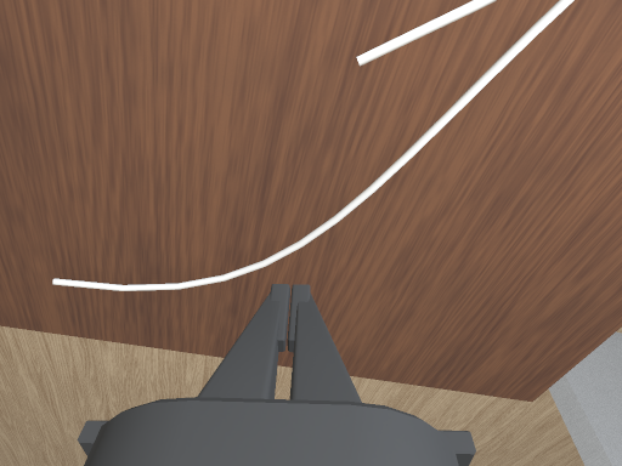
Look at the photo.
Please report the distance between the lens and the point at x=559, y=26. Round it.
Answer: The depth of the point at x=559, y=26 is 20 cm.
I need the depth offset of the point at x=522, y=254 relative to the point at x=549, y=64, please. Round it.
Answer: The point at x=522, y=254 is more remote from the camera than the point at x=549, y=64 by 9 cm.
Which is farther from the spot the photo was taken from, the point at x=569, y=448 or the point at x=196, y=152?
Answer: Checking the point at x=569, y=448 against the point at x=196, y=152, the farther from the camera turns out to be the point at x=569, y=448.
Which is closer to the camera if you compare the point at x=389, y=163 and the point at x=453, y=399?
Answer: Of the point at x=389, y=163 and the point at x=453, y=399, the one in front from the camera's view is the point at x=389, y=163.
